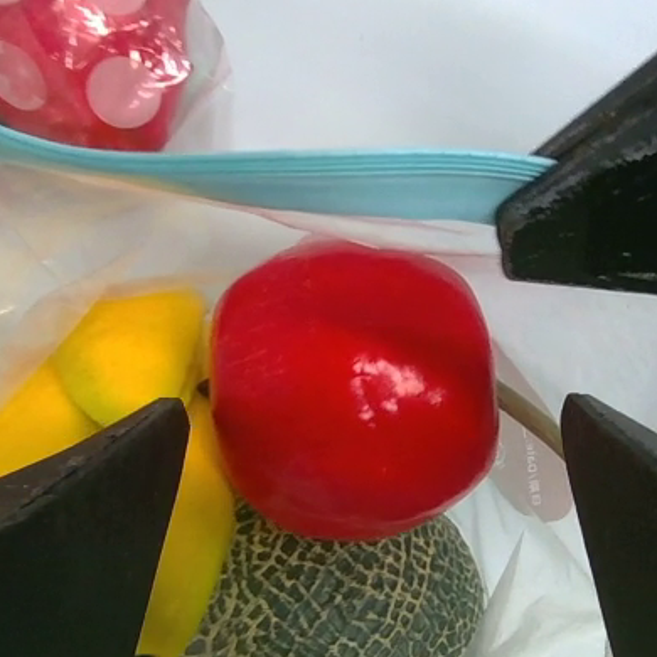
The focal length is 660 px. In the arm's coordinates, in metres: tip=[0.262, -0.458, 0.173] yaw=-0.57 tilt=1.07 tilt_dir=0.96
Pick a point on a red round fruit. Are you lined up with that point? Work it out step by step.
Red round fruit: at (349, 389)
Spot straight below the gripper: (371, 413)
Error right in the picture ≈ -0.006 m
Error up in the picture ≈ 0.003 m
Picture right, in the arm's axes = (cos(yaw), sin(yaw)) = (cos(-0.57), sin(-0.57)) = (0.842, -0.540)
Picture up, in the arm's axes = (-sin(yaw), cos(yaw)) = (0.540, 0.842)
Move = error right · picture right + error up · picture up = -0.006 · (0.842, -0.540) + 0.003 · (0.540, 0.842) = (-0.003, 0.006) m
Target = tip + move = (0.262, -0.458) + (-0.003, 0.006) = (0.259, -0.452) m
Distance to move = √((-0.003)² + 0.006²) = 0.007 m
Lined up (within 0.02 m)? 0.007 < 0.02, so yes
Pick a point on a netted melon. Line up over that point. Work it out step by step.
Netted melon: at (324, 634)
Spot straight below the gripper: (371, 413)
Error right in the picture ≈ -0.010 m
Error up in the picture ≈ -0.058 m
Picture right, in the arm's axes = (cos(yaw), sin(yaw)) = (cos(-0.57), sin(-0.57)) = (0.842, -0.540)
Picture up, in the arm's axes = (-sin(yaw), cos(yaw)) = (0.540, 0.842)
Move = error right · picture right + error up · picture up = -0.010 · (0.842, -0.540) + (-0.058) · (0.540, 0.842) = (-0.040, -0.043) m
Target = tip + move = (0.262, -0.458) + (-0.040, -0.043) = (0.222, -0.501) m
Distance to move = √((-0.040)² + (-0.043)²) = 0.059 m
Lined up before moving (within 0.02 m)? 0.059 ≥ 0.02, so no
